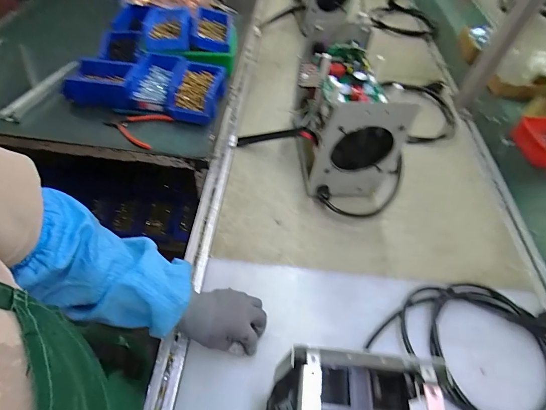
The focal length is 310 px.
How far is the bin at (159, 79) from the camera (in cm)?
78.7
